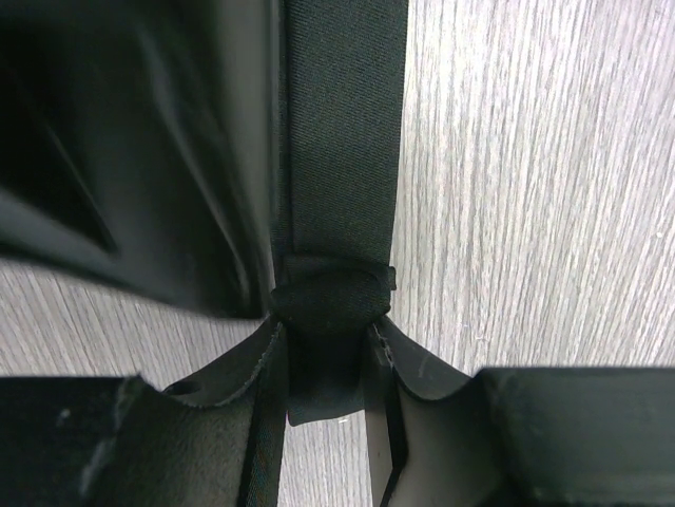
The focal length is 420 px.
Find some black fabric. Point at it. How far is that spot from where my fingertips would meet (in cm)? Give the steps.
Where the fingertips would meet: pixel (329, 306), depth ~ 14.9 cm
Black fabric: pixel (343, 48), depth ~ 11.3 cm
Ahead = object depth - fingertip depth = 11.3 - 14.9 = -3.6 cm
Right of the fingertips ~ 0.5 cm
Down from the fingertips ~ -7.5 cm
Straight-line distance = sqrt(ahead**2 + right**2 + down**2) = sqrt((-3.6)**2 + 0.5**2 + (-7.5)**2) = 8.3 cm
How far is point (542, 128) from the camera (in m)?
0.130
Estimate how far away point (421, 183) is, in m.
0.137
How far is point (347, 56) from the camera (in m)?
0.114
